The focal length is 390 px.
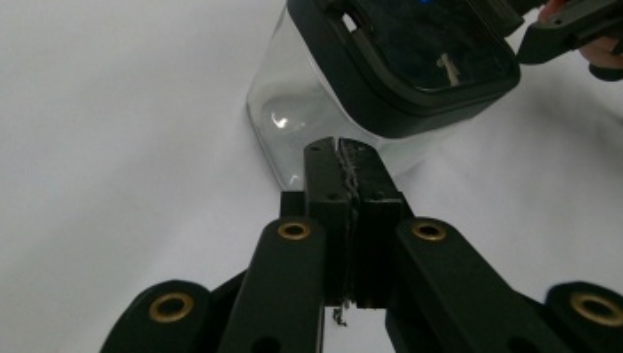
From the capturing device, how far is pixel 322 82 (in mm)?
149

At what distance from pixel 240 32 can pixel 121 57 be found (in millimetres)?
68

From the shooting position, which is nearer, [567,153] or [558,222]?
[558,222]

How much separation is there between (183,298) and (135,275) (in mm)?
93

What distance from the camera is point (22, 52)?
161 millimetres

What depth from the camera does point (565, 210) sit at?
10.29 inches

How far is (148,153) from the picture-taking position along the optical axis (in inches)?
6.43

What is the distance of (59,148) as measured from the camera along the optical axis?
0.149 m

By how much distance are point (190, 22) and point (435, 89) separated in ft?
0.486

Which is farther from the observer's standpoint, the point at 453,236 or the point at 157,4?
the point at 157,4

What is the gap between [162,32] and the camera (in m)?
0.196

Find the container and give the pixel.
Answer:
(339, 101)

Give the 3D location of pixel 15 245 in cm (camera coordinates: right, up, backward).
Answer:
(-10.2, -2.4, -12.9)

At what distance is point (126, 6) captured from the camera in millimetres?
195

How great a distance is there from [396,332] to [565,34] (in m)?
0.176

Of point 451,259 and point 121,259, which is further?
point 121,259

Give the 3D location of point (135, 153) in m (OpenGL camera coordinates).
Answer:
(-0.075, 0.010, -0.161)

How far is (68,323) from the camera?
12.6 centimetres
